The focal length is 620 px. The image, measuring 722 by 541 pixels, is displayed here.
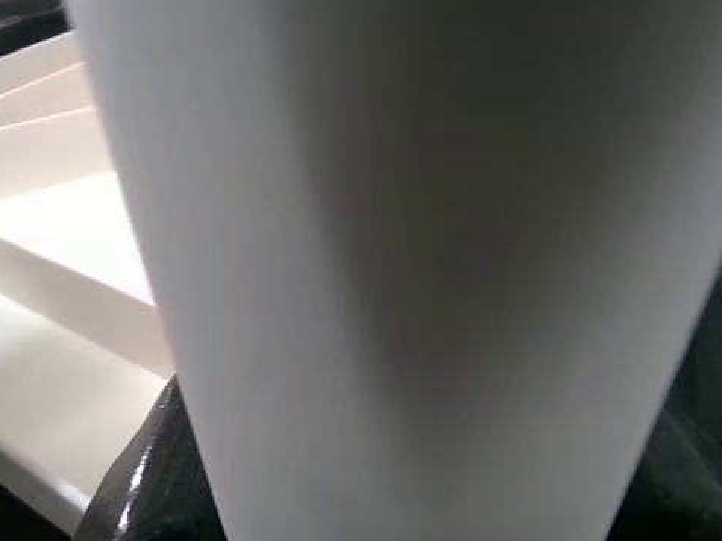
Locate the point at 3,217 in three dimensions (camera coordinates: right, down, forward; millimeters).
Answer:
(-149, -22, 250)

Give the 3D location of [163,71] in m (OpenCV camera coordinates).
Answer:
(-0.015, -0.015, 0.047)

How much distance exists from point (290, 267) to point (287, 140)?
0.011 m

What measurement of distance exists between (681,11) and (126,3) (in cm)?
3.9

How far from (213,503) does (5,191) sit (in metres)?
0.253

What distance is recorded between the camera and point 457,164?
0.147 ft

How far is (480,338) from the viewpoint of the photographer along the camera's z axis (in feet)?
0.171

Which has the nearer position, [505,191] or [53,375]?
[505,191]

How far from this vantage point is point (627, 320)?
5.6 cm

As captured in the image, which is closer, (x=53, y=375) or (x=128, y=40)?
(x=128, y=40)

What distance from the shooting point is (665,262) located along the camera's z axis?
0.177ft

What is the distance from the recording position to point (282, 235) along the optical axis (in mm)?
50

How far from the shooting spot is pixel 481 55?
0.041 metres

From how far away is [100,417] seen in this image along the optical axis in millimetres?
162

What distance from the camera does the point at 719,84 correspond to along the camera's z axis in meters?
0.046

